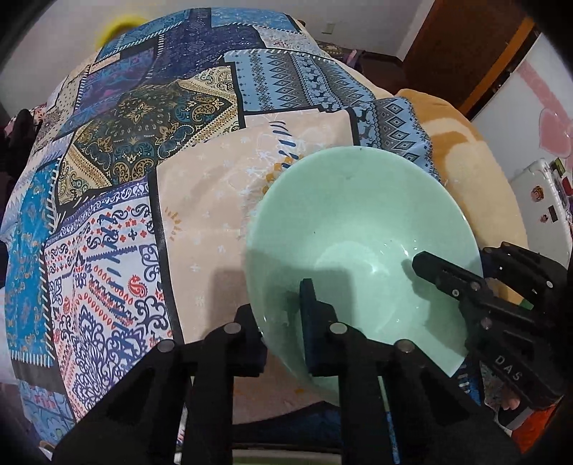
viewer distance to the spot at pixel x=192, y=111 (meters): 0.20
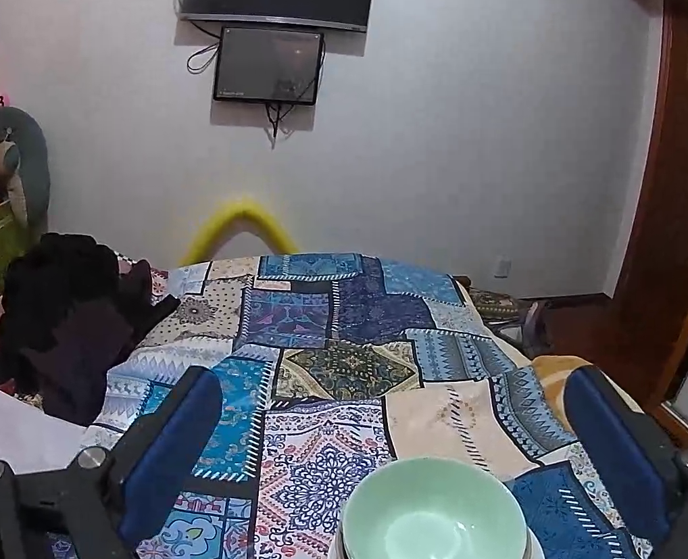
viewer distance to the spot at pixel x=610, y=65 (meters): 1.65
